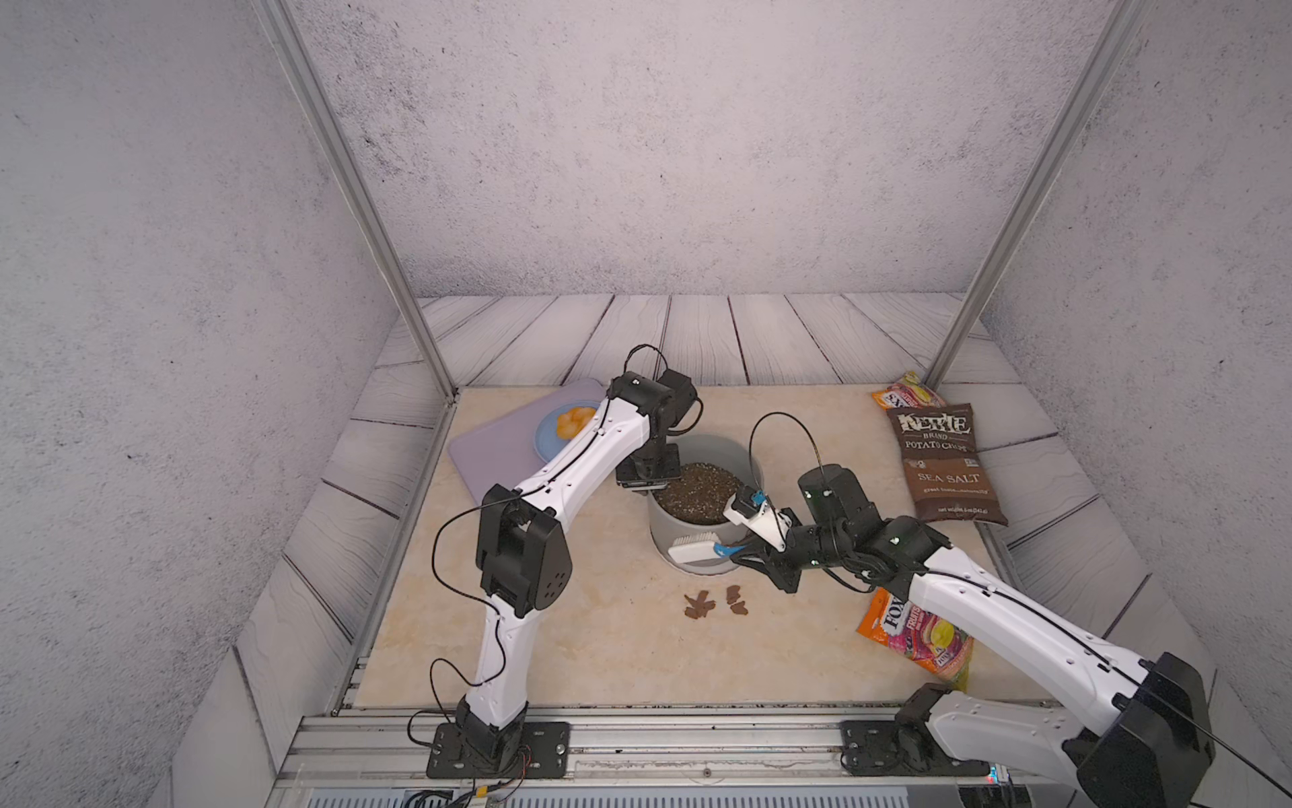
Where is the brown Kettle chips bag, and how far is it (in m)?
(945, 478), 1.034 m
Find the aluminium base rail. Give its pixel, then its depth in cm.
(868, 746), 74.2 cm
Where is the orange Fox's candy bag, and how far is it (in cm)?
(910, 393), 117.7 cm
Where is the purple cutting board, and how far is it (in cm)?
(491, 454), 112.4 cm
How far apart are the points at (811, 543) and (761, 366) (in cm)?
65.3
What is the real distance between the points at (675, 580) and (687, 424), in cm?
32.0
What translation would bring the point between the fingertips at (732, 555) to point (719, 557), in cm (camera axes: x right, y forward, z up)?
-1.8, 1.7, -0.8
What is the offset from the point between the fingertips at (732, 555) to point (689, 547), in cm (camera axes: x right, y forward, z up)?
-6.1, 5.9, -0.2
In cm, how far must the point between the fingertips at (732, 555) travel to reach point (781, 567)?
10.6
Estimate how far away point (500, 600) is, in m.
0.571
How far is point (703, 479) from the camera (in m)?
0.952
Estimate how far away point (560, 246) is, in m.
0.999
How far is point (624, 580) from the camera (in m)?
0.931
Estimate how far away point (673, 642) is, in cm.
85.2
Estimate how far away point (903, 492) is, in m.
1.042
